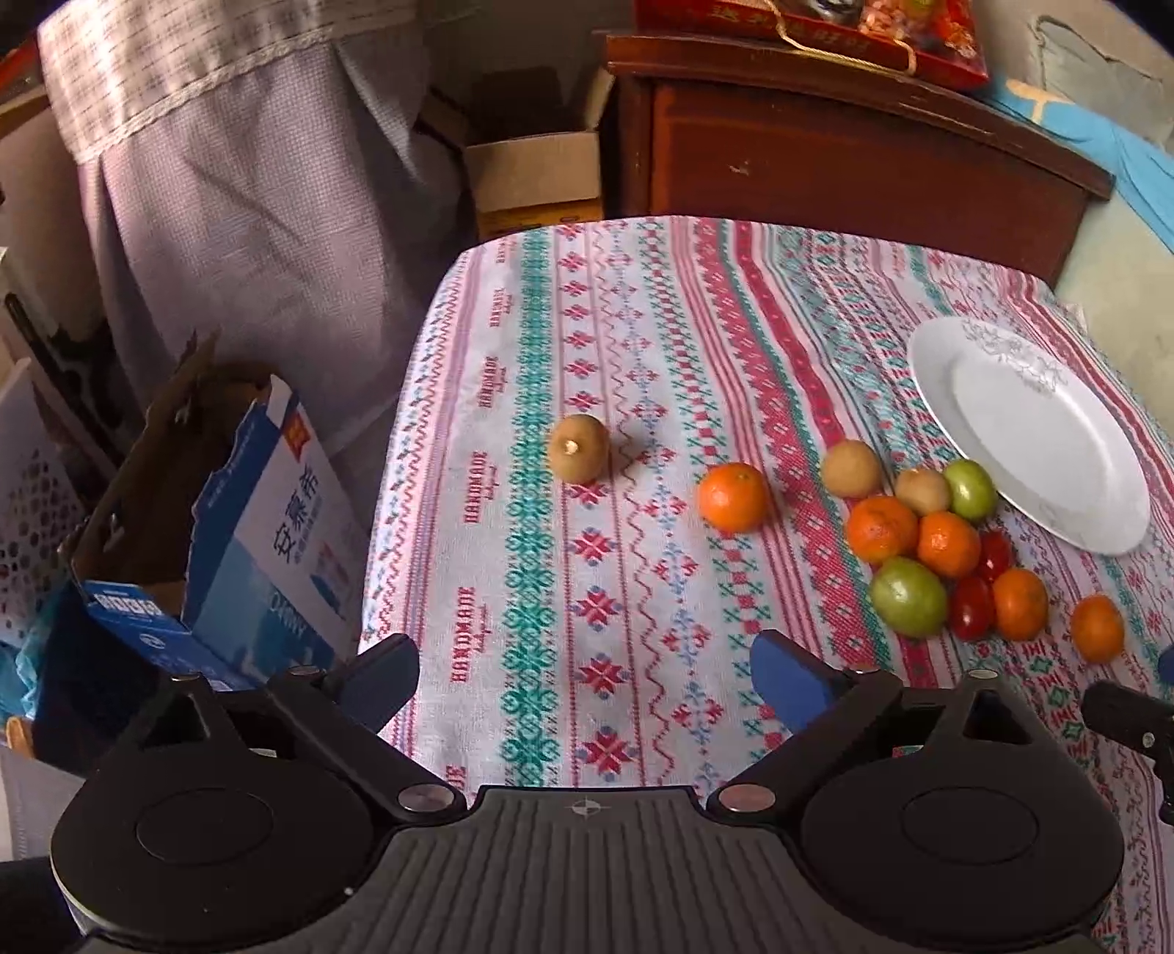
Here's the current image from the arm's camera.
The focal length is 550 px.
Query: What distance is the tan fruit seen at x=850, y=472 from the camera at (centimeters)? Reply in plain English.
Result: The camera is separated from the tan fruit seen at x=850, y=472 by 23 centimeters.
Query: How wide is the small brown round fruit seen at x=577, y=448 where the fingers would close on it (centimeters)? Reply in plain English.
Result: The true width of the small brown round fruit seen at x=577, y=448 is 3 centimeters.
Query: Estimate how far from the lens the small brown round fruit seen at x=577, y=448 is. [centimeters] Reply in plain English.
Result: In camera coordinates, the small brown round fruit seen at x=577, y=448 has a depth of 23 centimeters.
